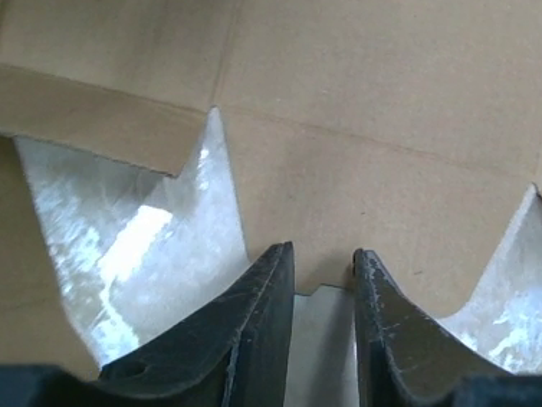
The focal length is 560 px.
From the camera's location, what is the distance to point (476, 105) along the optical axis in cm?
16.3

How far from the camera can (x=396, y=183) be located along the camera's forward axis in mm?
159

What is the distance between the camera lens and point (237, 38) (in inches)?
6.33

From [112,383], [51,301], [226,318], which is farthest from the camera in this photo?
[51,301]

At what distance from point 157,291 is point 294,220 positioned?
40mm

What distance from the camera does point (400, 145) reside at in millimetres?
160

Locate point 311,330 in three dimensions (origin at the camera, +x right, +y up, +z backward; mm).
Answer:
(11, -34, -154)

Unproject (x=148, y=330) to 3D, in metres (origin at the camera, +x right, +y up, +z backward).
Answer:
(-0.030, -0.032, -0.151)

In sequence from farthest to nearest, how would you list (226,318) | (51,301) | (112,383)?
(51,301)
(226,318)
(112,383)

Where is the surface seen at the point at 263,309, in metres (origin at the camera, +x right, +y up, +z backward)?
(-0.001, -0.020, -0.107)

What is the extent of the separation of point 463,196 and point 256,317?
0.087 meters

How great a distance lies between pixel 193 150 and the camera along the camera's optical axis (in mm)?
157

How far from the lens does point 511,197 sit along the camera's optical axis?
6.39 inches

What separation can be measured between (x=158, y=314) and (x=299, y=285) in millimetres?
37

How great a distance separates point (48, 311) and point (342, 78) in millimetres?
98

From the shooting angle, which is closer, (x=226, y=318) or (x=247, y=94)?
(x=226, y=318)

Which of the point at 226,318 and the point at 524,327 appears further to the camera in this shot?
the point at 524,327

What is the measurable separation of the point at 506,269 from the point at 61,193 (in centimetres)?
12.7

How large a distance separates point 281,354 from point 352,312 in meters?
0.028

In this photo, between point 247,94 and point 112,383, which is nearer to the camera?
point 112,383

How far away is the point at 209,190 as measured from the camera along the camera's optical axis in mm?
157

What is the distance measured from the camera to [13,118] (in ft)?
0.454

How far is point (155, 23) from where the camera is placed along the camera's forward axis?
0.159 meters
